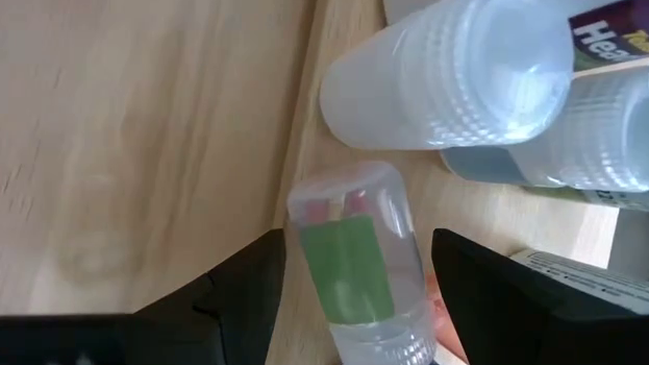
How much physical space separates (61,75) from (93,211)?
4.7 cm

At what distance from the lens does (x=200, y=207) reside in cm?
13.6

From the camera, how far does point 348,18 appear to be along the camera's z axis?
107 millimetres

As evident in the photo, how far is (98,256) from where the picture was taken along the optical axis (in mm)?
124

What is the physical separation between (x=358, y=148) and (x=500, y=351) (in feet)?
0.221

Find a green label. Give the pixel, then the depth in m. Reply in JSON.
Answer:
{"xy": [351, 259], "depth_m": 0.094}

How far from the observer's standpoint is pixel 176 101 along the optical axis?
12.9cm

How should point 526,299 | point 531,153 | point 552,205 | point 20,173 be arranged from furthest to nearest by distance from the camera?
point 552,205 > point 20,173 > point 531,153 > point 526,299

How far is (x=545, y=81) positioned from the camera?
6.4 centimetres

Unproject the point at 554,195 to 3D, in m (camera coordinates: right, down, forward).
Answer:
(0.099, 0.006, 0.142)

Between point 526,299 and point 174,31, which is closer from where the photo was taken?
point 526,299

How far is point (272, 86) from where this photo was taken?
143 millimetres

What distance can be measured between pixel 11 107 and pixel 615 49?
0.545ft

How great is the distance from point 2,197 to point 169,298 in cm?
9.2

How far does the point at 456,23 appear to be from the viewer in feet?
0.200

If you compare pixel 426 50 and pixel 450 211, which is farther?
pixel 450 211

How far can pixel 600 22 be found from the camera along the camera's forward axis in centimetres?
6.2

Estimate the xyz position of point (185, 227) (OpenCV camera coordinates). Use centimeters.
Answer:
(-5.5, 1.8, 13.5)
